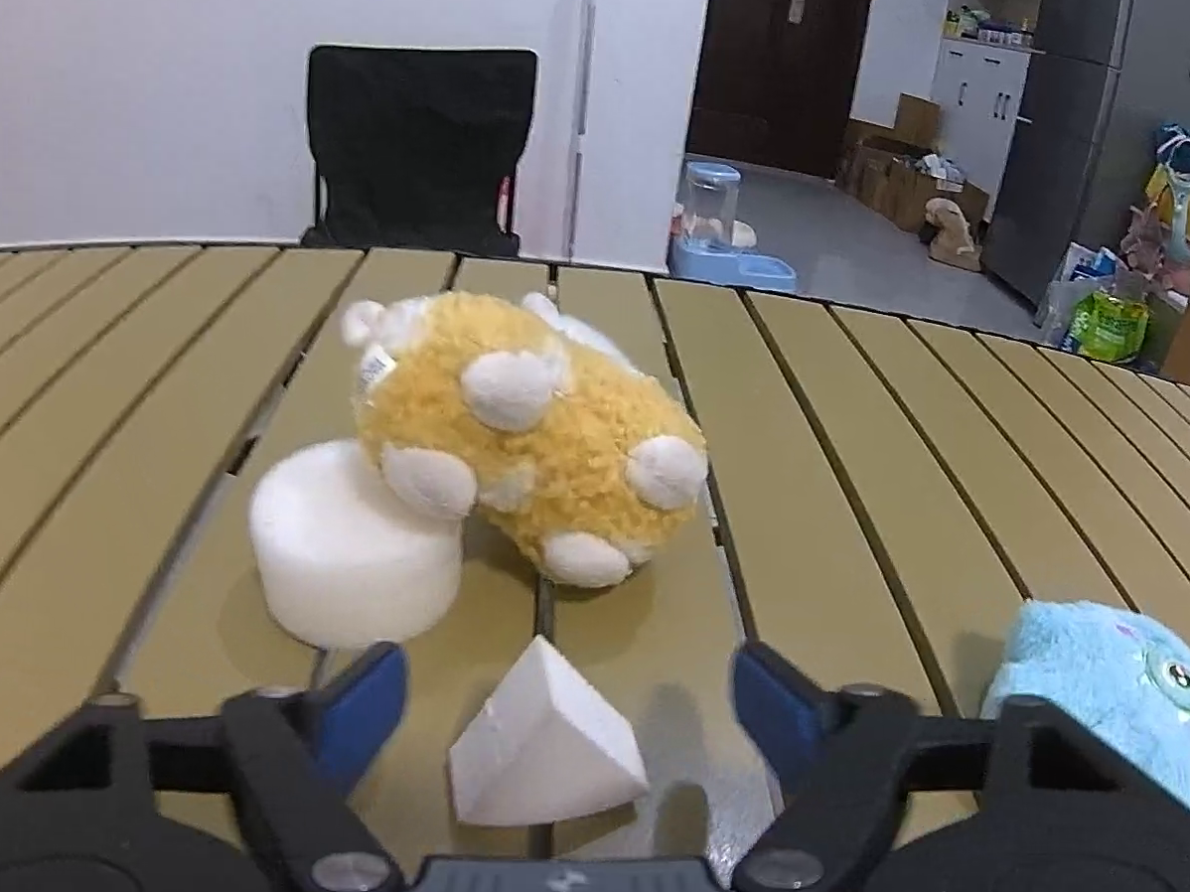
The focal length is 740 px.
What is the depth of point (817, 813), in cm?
7.0
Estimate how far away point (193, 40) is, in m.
1.306
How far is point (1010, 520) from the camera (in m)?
0.277
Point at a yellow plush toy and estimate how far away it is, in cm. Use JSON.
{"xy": [516, 413], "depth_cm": 17.2}
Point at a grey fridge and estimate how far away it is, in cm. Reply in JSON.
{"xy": [1122, 14], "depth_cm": 155.0}
